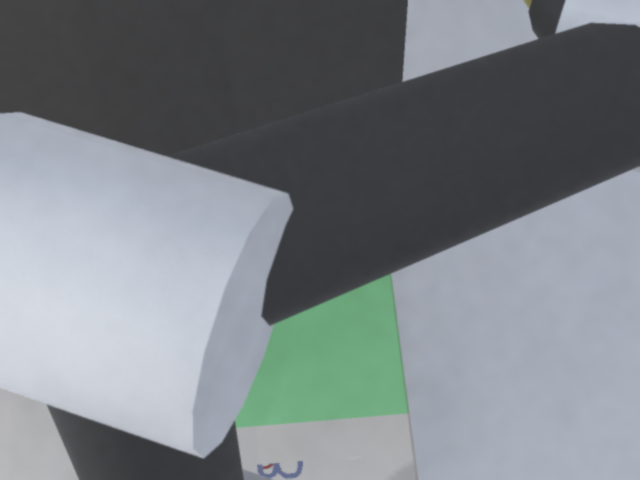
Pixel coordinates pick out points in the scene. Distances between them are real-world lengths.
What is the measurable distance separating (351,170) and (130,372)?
0.129 meters

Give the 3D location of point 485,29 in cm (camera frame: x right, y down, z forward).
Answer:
(24.3, -30.9, 205.7)

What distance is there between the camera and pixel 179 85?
37.83 inches

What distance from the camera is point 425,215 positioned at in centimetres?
56.5

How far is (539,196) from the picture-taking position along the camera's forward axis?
0.622 meters

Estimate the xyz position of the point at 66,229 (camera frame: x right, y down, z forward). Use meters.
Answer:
(-0.085, -0.004, 0.468)

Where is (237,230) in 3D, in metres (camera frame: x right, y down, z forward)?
(-0.027, -0.003, 0.467)

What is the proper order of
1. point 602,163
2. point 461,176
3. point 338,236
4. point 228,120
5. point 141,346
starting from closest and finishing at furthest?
point 141,346
point 338,236
point 461,176
point 602,163
point 228,120

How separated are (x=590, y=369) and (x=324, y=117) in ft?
4.201

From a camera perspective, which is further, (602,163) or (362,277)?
(602,163)

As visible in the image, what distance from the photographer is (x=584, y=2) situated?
68.5 centimetres

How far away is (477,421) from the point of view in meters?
1.742

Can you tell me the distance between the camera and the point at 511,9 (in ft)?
6.811

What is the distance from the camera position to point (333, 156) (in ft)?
1.775

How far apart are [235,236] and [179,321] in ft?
0.112

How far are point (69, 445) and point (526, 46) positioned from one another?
0.895ft

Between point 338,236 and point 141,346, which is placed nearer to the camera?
point 141,346

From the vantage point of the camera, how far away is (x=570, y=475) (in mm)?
1705

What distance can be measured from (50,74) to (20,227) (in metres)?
0.488

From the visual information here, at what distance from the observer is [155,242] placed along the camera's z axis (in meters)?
0.465

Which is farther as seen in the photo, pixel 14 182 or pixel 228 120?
pixel 228 120

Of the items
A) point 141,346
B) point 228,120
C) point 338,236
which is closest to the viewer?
point 141,346

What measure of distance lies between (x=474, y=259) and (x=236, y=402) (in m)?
1.354
